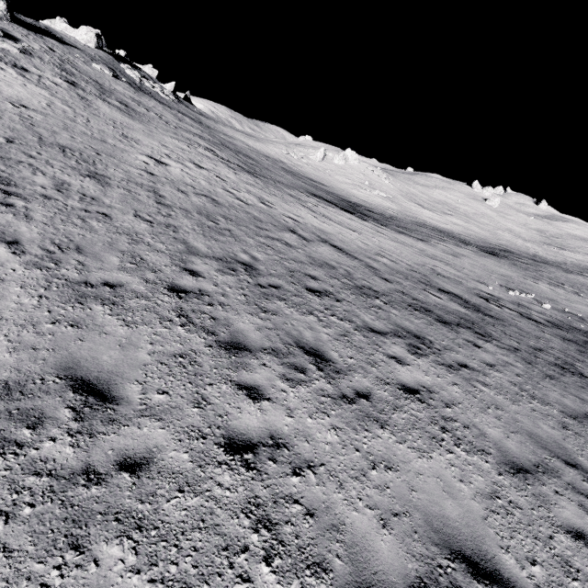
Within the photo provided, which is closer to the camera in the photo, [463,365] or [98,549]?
[98,549]

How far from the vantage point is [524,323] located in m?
13.8

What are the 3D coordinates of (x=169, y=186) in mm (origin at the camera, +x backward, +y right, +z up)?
(-13805, -5845, 5069)

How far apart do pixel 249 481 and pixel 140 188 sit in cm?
1220

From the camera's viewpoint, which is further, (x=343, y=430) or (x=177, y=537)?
(x=343, y=430)

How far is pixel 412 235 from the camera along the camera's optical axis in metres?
28.0

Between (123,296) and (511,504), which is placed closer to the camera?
(511,504)

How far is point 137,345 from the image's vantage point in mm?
5199

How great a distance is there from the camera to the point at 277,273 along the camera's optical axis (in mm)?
9633

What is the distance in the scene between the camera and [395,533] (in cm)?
386

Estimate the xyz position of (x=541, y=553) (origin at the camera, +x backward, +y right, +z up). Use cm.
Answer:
(-425, 358, -376)

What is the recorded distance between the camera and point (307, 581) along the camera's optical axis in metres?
3.15

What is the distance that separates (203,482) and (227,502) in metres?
0.38

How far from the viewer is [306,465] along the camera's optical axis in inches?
168

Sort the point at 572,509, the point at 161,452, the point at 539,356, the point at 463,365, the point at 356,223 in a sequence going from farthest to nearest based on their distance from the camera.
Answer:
the point at 356,223
the point at 539,356
the point at 463,365
the point at 572,509
the point at 161,452

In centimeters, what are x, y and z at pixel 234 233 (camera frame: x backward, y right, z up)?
(-1141, -230, 233)

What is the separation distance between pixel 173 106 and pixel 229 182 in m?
34.1

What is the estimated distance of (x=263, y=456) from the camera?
13.8ft

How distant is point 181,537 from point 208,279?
5.70 metres

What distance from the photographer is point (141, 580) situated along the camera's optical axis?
2.78 m

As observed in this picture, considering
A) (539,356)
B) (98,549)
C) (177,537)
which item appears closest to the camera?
(98,549)

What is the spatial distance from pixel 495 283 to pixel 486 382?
14.8m

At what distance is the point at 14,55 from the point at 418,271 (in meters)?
33.7
